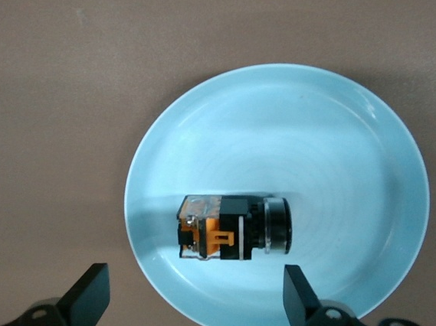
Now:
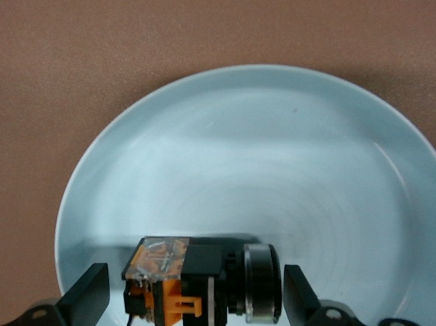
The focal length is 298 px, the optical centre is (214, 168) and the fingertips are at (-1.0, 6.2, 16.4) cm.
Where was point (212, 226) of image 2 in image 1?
[239, 186]
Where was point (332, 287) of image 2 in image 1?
[332, 235]
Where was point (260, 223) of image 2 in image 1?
[276, 184]
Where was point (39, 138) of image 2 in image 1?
[109, 121]
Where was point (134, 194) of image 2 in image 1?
[180, 162]
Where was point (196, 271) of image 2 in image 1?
[230, 212]
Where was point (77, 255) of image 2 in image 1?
[138, 207]
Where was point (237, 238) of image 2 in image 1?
[257, 195]
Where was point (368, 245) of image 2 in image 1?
[359, 201]
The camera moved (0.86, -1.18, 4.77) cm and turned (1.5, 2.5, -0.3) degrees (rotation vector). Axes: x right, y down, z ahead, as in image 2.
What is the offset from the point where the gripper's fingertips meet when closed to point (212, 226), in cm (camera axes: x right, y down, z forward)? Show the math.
Same point in image 1: (239, 186)
Lens distortion: small
Without the rotation = (239, 186) rotated by (-1.5, -2.5, 0.3) degrees = (226, 194)
Disparity in y = 194 - 226 = -32 px
Pixels from centre = 194 - 168 = 26 px
Depth = (focal length · move down - pixels from centre · move ahead) / disparity = (298 · (-1.18) - 26 · 4.77) / (-32) = (-351.64 - 124.02) / (-32) = -475.66 / (-32) = 14.9 cm
Right of the camera = (x - centre x) · depth / focal length = (212 - 214) · 14.9 / 298 = -0.1 cm
Down from the camera = (y - centre y) · depth / focal length = (226 - 168) · 14.9 / 298 = 2.9 cm
Offset = (right, down, depth) - fingertips = (-0.1, 2.9, 14.9) - (-1.0, 6.2, 16.4) = (0.9, -3.3, -1.5) cm
Between the fingers? no
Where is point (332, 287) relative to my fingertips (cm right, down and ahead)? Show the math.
Same point in image 1: (332, 235)
Lens distortion: small
Without the rotation = (332, 235) rotated by (-1.5, -2.5, 0.3) degrees = (318, 243)
Disparity in y = 243 - 287 = -44 px
Pixels from centre = 243 - 168 = 75 px
Depth = (focal length · move down - pixels from centre · move ahead) / disparity = (298 · (-1.18) - 75 · 4.77) / (-44) = (-351.64 - 357.75) / (-44) = -709.39 / (-44) = 16.1 cm
Right of the camera = (x - centre x) · depth / focal length = (332 - 214) · 16.1 / 298 = 6.4 cm
Down from the camera = (y - centre y) · depth / focal length = (287 - 168) · 16.1 / 298 = 6.4 cm
Offset = (right, down, depth) - fingertips = (6.4, 6.4, 16.1) - (-1.0, 6.2, 16.4) = (7.4, 0.2, -0.3) cm
Between the fingers? no
